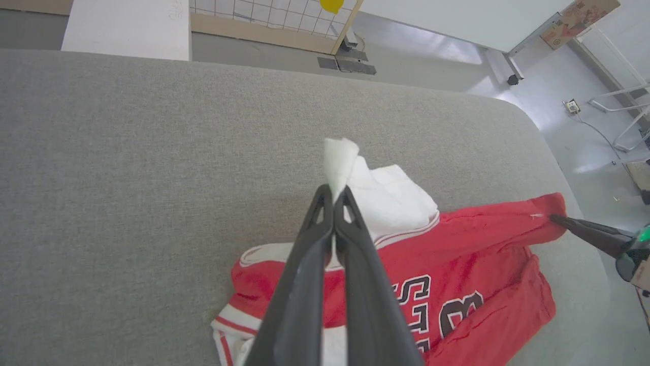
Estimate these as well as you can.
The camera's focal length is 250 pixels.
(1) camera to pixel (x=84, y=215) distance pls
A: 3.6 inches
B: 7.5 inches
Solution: B
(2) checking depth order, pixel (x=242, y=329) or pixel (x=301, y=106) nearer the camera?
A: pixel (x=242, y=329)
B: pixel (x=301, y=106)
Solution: A
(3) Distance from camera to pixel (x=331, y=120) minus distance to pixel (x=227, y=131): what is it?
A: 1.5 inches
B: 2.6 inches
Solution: B
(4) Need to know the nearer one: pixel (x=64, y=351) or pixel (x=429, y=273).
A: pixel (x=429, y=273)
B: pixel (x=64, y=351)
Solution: B
